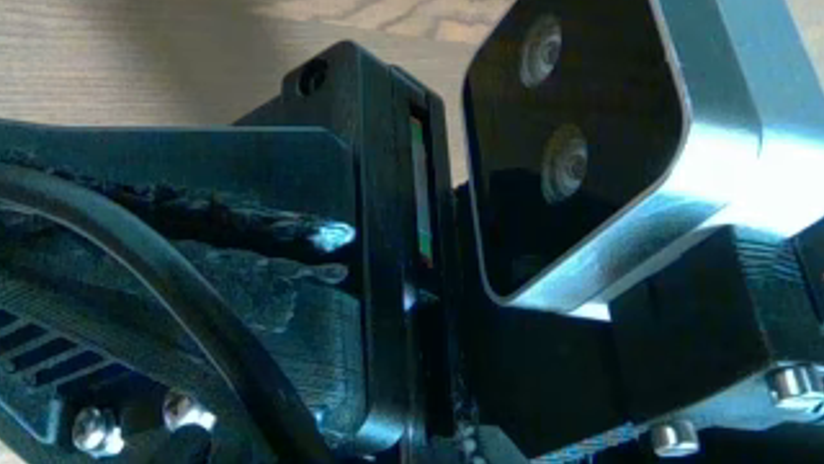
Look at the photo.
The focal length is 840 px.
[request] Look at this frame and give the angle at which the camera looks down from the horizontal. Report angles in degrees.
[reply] ~32°.
